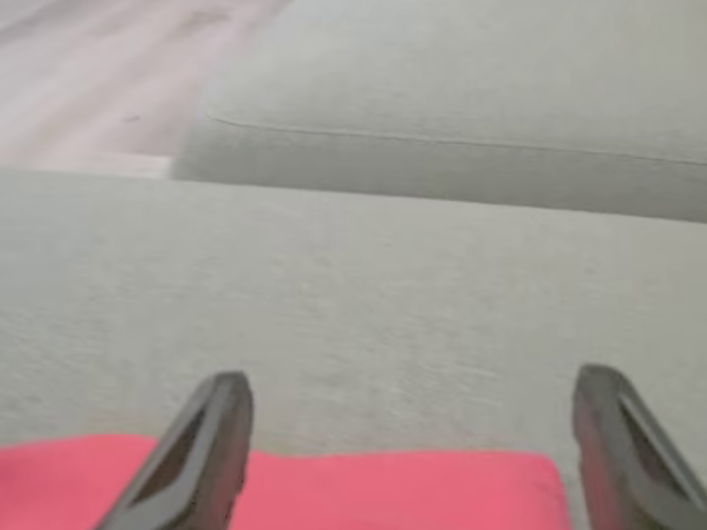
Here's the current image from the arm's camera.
the depth at point (576, 182)? Reply in plain English.
Somewhere near 0.610 metres.
Of point (681, 321) and point (581, 182), which sits deeper in the scene? Reply in plain English.
Point (581, 182) lies farther out.
At what distance from the camera does point (349, 128) appear? Reply in plain English.
Roughly 0.650 metres.
Tell me how far into the scene point (308, 114) sits, measured from the camera. Reply in plain English.
0.664 metres.
For this image, determine the depth of point (54, 60). Reply in plain English.
I'd say 1.873 metres.
How much distance separates the camera from point (631, 57)? Reply in plain English.
About 0.699 metres.
